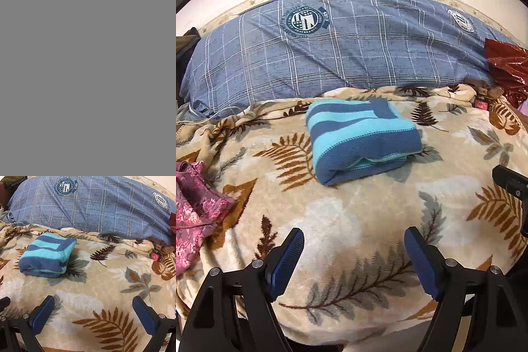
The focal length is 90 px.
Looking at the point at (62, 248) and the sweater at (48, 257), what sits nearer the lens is the sweater at (48, 257).
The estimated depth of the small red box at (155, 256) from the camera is 15.3 inches.
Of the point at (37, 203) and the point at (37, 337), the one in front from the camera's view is the point at (37, 337).
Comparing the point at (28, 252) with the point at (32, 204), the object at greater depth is the point at (32, 204).
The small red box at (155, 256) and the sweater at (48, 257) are 18.8 inches apart.
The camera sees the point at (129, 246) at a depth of 16.5 inches.
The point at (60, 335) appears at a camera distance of 6.0 inches.
